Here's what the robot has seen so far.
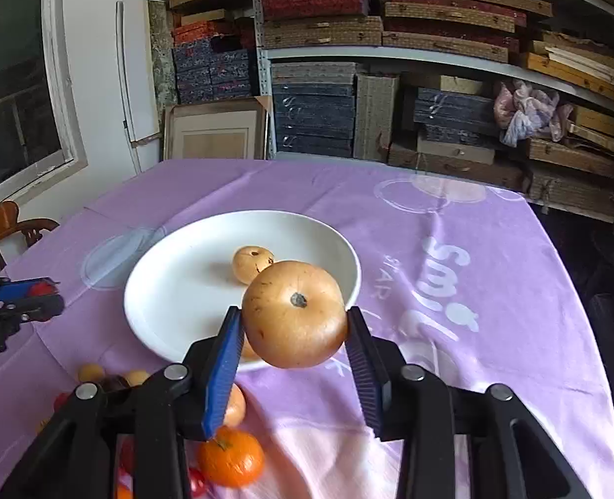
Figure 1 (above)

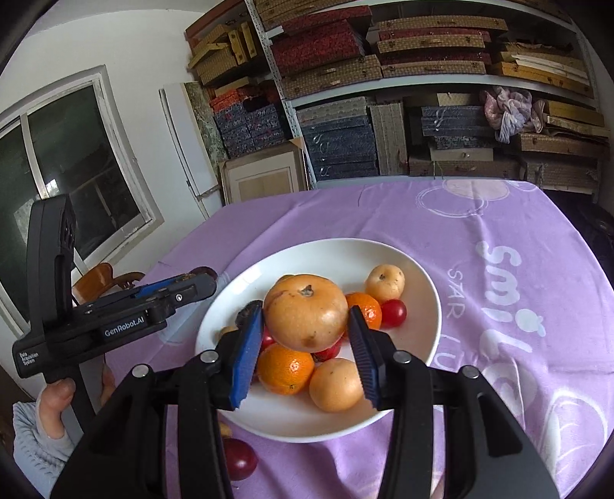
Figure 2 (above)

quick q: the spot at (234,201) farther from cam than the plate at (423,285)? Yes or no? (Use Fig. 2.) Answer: yes
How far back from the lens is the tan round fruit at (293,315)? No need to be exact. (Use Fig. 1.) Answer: 0.11 meters
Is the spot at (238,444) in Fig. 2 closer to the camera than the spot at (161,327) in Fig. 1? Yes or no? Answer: yes
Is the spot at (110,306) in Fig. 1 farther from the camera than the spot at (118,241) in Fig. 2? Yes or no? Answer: no
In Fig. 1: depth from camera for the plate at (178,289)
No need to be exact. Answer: 0.33 meters
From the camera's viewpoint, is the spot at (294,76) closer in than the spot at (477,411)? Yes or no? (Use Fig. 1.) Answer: no
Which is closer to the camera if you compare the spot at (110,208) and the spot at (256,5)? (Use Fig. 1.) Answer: the spot at (110,208)
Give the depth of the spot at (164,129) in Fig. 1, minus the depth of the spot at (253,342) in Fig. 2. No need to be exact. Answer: 1.43 meters
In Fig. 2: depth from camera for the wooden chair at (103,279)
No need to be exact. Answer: 0.74 meters
